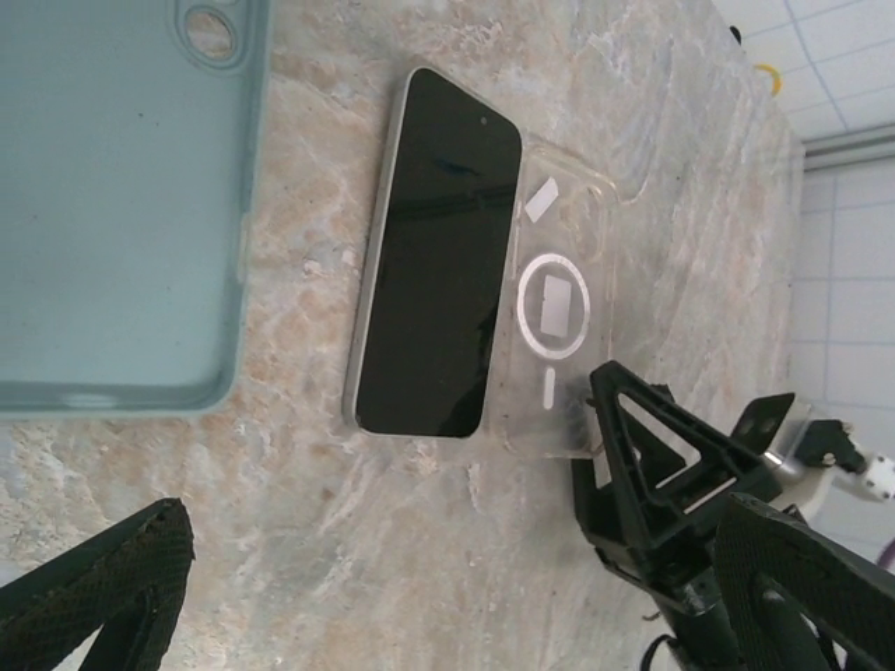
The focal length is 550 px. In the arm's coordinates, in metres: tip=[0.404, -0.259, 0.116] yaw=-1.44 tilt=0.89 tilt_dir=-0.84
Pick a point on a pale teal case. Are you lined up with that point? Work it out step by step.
Pale teal case: at (119, 210)
Going straight down, the gripper lands at: (208, 438)
Error right in the picture ~ -0.024 m
Error up in the picture ~ 0.068 m
Picture right, in the arm's axes = (cos(yaw), sin(yaw)) = (cos(-1.44), sin(-1.44)) = (0.130, -0.991)
Picture up, in the arm's axes = (-sin(yaw), cos(yaw)) = (0.991, 0.130)
Move = error right * picture right + error up * picture up = -0.024 * (0.130, -0.991) + 0.068 * (0.991, 0.130) = (0.064, 0.033) m
Target = tip + move = (0.404, -0.259) + (0.064, 0.033) = (0.468, -0.226) m
Length of the move = sqrt(0.064**2 + 0.033**2) = 0.072 m
Lined up (within 0.02 m)? 0.072 >= 0.02, so no
